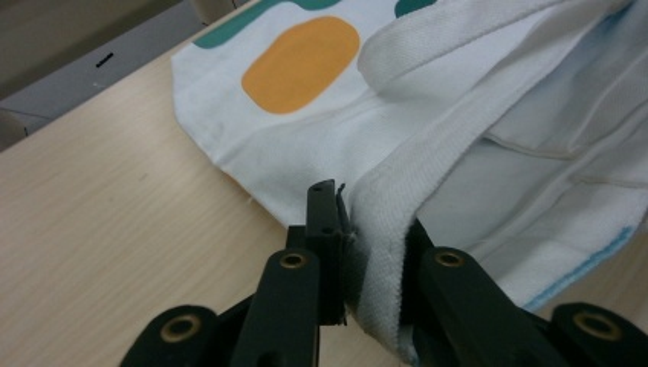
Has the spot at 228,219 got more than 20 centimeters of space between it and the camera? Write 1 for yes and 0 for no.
1

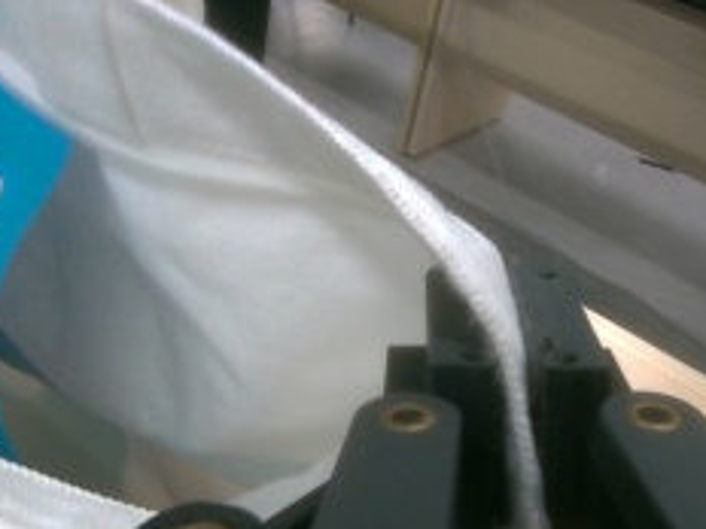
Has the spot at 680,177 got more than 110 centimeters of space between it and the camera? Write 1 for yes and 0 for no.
1

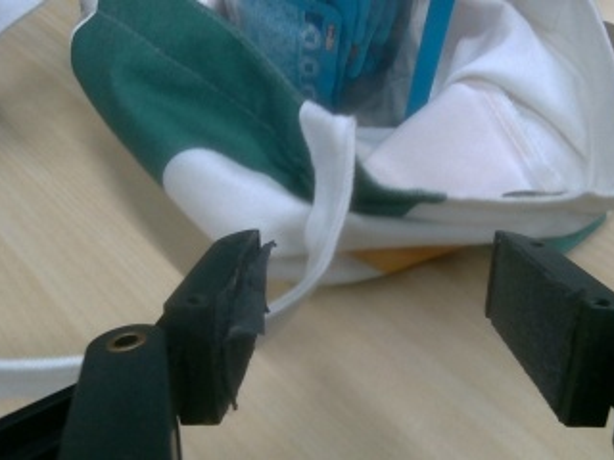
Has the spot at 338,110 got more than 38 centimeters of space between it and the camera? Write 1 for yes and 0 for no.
0

